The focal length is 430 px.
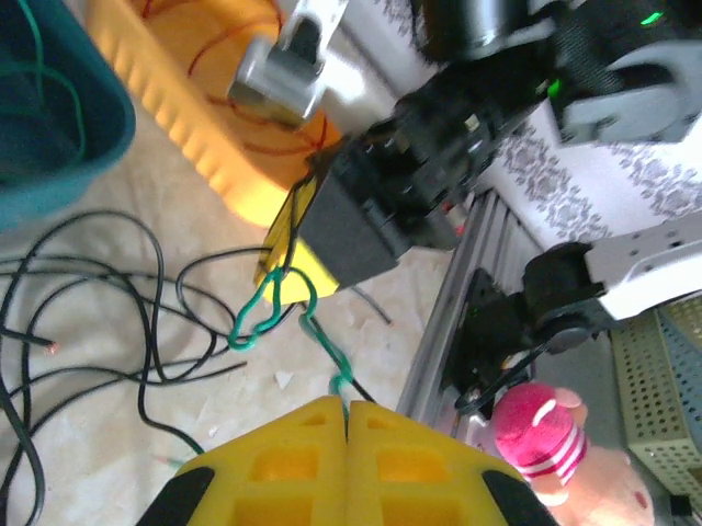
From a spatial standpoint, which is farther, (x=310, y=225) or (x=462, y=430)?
(x=462, y=430)

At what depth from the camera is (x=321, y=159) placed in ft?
0.751

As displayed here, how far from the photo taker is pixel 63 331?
0.770 ft

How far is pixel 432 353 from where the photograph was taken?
431 millimetres

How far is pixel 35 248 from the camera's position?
0.240 m

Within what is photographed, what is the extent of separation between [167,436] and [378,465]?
0.712 ft

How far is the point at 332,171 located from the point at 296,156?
0.226 m

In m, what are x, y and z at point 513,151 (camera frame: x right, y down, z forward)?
(0.265, -0.179, 0.670)

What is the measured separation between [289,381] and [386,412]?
24.1cm

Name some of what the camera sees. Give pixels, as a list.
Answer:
- green cable (342,365)

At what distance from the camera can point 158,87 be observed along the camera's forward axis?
299mm

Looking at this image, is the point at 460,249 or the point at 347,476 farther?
the point at 460,249

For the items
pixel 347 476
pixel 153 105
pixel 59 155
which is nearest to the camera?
pixel 347 476

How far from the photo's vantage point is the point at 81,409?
8.88 inches

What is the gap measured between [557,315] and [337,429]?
368mm

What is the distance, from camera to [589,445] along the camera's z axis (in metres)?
0.410

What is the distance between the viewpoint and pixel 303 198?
0.718 feet

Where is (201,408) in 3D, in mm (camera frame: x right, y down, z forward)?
(-88, 88, 266)
